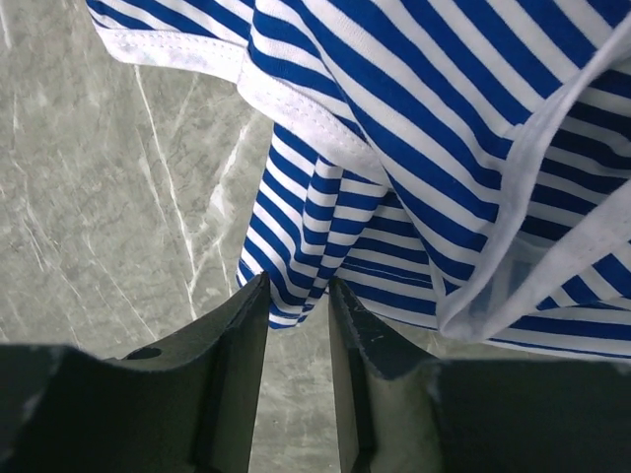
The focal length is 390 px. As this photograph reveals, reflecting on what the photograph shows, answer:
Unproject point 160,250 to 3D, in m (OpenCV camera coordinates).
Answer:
(-0.085, 0.006, 0.211)

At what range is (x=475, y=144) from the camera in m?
0.100

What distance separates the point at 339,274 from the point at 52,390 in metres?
0.124

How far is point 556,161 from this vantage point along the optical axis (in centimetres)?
10.3

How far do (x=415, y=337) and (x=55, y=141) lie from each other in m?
0.209

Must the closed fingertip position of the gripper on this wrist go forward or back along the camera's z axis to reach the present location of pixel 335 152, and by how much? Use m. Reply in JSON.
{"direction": "back", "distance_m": 0.037}

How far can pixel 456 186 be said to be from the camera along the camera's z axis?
0.102 metres

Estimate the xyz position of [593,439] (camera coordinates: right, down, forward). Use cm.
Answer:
(2.2, 1.6, 3.0)

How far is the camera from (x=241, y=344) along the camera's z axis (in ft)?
0.299

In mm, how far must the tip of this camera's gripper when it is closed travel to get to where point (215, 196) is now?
62

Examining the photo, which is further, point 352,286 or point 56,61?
point 56,61

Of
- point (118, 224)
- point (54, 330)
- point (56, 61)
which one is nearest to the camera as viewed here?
point (56, 61)

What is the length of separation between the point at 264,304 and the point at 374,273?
0.045 m

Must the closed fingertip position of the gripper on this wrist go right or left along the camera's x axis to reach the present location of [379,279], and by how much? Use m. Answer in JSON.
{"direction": "right", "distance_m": 0.031}

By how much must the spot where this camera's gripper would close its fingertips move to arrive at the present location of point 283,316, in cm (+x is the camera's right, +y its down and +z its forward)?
(-0.7, 1.4, 0.9)

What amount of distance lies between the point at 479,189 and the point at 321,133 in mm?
46

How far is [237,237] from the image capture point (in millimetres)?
186

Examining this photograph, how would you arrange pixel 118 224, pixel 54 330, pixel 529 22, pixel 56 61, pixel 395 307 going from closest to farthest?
pixel 529 22
pixel 395 307
pixel 56 61
pixel 118 224
pixel 54 330

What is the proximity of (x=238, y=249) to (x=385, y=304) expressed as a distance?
78mm

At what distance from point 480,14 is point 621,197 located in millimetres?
53

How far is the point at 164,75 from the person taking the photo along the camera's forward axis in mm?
160

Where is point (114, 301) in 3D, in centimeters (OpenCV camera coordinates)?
(-13.1, 4.1, 25.2)

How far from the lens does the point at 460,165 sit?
0.100 m

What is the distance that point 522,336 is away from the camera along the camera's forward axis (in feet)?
0.433

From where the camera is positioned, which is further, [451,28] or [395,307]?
[395,307]

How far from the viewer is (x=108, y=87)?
0.570 feet

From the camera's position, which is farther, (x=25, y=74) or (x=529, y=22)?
(x=25, y=74)
